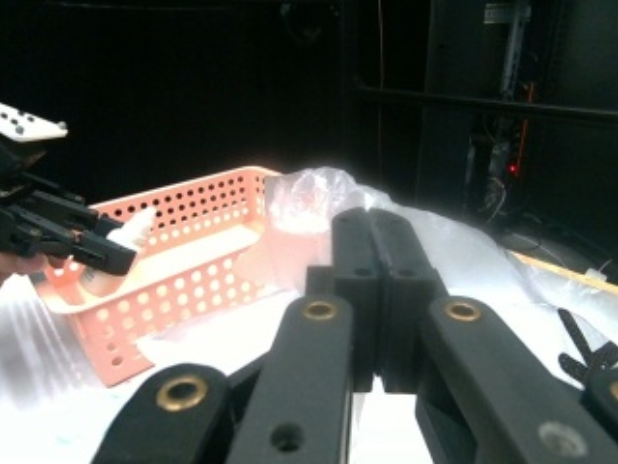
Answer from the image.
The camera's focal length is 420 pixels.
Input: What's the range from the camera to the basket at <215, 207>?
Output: 57.7 cm
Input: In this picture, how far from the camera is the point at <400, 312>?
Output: 8.0 cm
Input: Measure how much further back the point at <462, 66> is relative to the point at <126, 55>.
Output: 38.8 cm
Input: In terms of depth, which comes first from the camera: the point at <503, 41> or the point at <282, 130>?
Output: the point at <282, 130>
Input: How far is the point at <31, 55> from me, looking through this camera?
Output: 97.9 cm
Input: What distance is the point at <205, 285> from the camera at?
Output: 36.5 cm
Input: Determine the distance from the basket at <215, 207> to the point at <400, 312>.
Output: 52.0 cm
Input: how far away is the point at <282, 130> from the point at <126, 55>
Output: 61.2 cm
